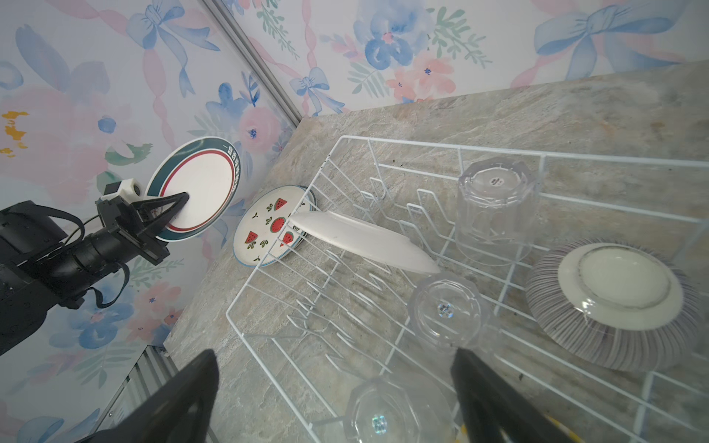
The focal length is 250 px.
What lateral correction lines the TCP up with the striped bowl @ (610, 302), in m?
0.217 m right
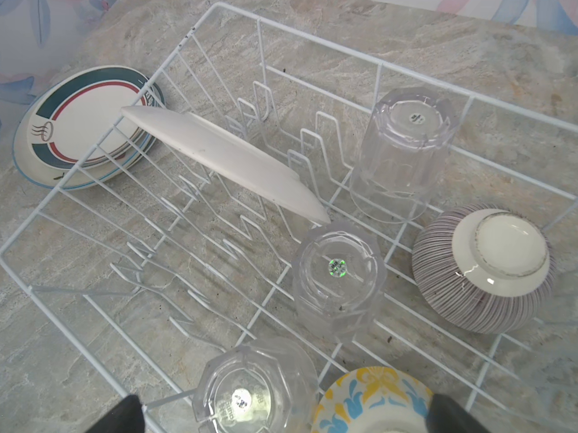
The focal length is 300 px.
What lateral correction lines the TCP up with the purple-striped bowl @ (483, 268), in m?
0.156 m right
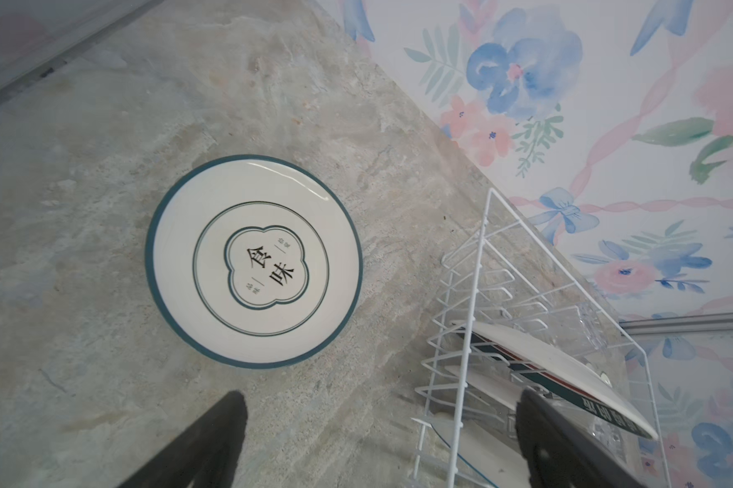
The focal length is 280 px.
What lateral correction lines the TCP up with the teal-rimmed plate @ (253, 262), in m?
0.113 m left
